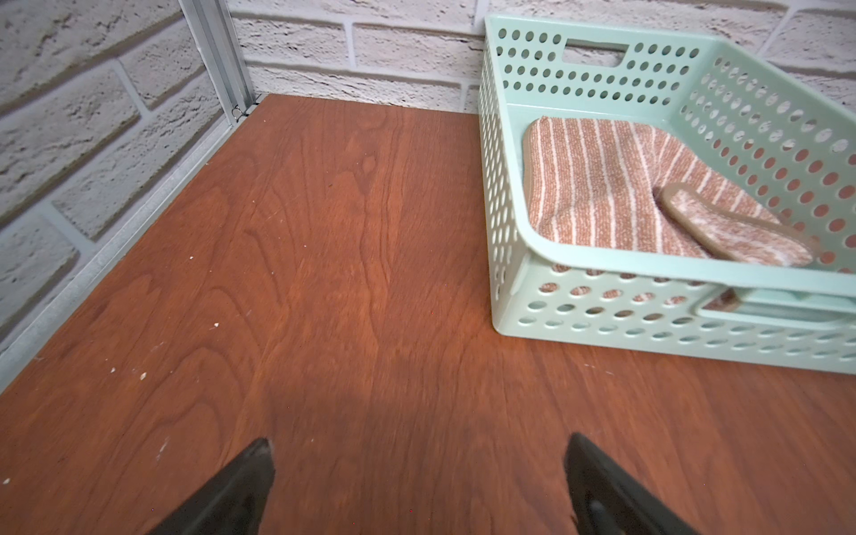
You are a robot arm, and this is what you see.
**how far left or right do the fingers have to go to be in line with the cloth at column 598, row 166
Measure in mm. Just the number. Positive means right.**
153

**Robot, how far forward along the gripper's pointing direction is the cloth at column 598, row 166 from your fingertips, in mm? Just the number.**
208

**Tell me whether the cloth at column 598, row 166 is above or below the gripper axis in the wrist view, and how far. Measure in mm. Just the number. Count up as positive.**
47

